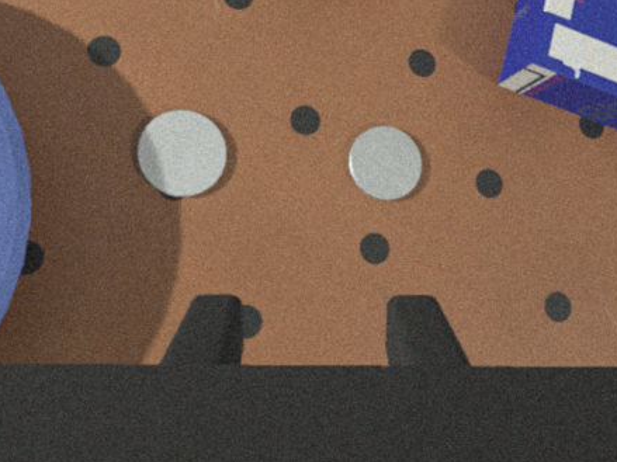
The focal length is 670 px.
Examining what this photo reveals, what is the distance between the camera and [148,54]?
0.177m

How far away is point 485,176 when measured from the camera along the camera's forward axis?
0.644ft

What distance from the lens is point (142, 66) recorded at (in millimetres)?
177

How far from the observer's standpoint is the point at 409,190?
0.188 m

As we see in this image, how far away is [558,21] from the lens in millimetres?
184

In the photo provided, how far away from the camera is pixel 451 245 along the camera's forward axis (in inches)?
7.55

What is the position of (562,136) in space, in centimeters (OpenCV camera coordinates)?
(7.8, -2.9, 20.4)

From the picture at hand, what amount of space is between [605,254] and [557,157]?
32mm

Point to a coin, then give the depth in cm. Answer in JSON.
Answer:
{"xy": [384, 163], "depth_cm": 18.7}

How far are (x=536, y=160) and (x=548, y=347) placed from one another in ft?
0.179

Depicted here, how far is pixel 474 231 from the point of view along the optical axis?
0.194 metres

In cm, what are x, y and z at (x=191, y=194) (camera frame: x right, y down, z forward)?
(-3.1, -1.0, 17.4)

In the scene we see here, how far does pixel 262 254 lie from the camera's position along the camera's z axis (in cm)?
17.9
